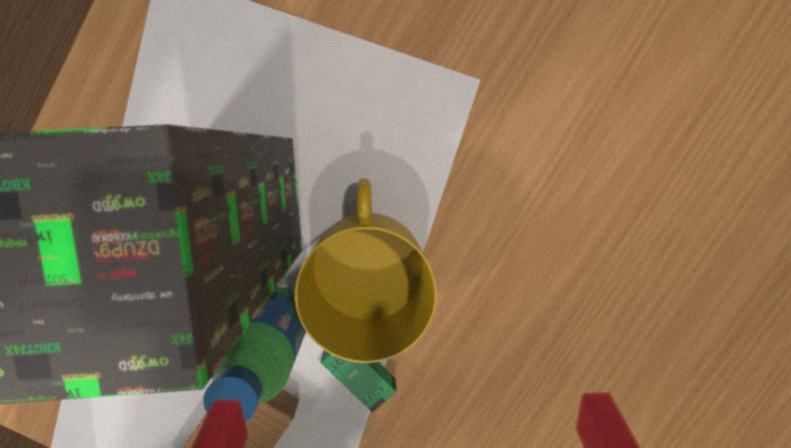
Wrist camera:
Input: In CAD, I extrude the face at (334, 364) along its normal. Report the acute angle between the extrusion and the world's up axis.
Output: ~0°
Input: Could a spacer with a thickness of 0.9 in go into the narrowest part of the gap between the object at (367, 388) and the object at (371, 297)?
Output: No
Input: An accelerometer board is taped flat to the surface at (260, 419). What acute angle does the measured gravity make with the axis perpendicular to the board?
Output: ~0°
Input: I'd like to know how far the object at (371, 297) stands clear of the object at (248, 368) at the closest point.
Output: ~0.5 in
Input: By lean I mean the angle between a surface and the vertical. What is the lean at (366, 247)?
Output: ~90°
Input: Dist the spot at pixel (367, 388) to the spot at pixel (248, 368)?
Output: ~5.3 in
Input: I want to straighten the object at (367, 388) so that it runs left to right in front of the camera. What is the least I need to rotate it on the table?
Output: ~47°
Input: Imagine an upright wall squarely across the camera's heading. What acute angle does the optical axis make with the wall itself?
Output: ~10°
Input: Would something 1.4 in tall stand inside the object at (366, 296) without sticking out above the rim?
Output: Yes
